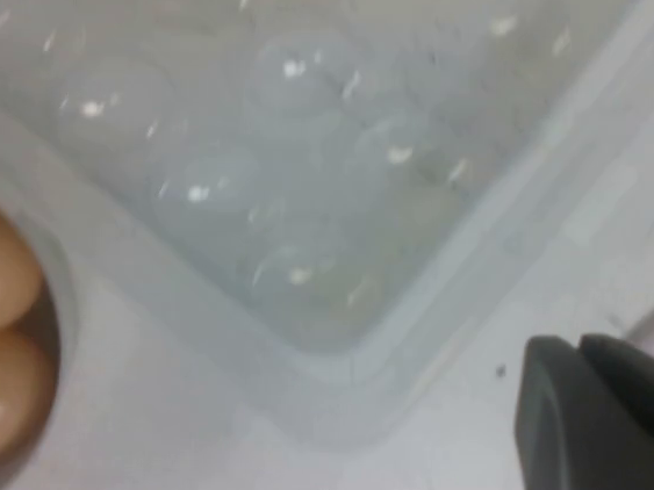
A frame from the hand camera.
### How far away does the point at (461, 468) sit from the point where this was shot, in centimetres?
It's roughly 29.0 centimetres from the lens.

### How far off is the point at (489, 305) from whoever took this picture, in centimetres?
Depth: 28.4 centimetres.

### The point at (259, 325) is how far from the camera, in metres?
0.283 metres.

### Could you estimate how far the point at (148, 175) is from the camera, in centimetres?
27.6 centimetres.

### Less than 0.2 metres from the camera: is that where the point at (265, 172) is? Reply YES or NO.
NO

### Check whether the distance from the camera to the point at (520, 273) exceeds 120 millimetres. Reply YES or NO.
YES

